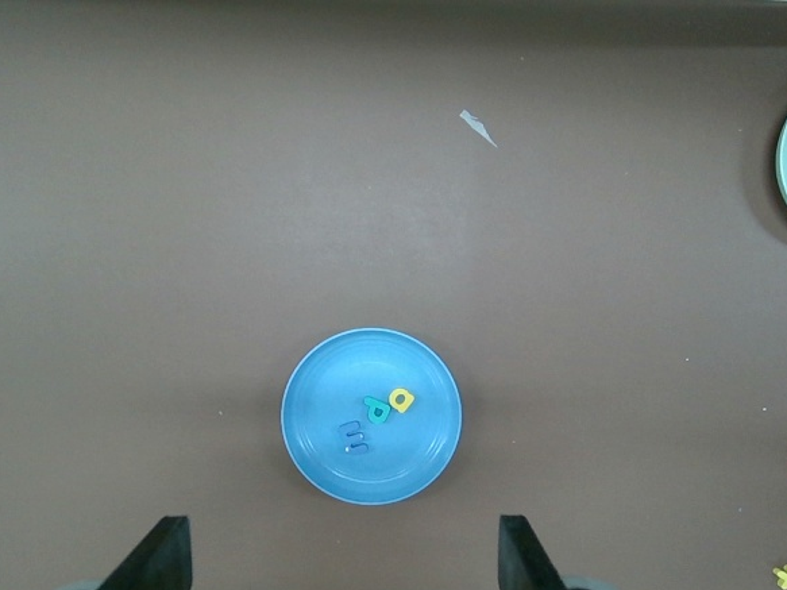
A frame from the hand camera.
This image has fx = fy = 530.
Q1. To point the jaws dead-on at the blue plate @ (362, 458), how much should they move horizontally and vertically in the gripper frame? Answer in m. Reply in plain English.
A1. You'd move 0.010 m to the left and 0.119 m down.

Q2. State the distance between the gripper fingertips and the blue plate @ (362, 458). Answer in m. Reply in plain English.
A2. Around 0.432 m to the blue plate @ (362, 458).

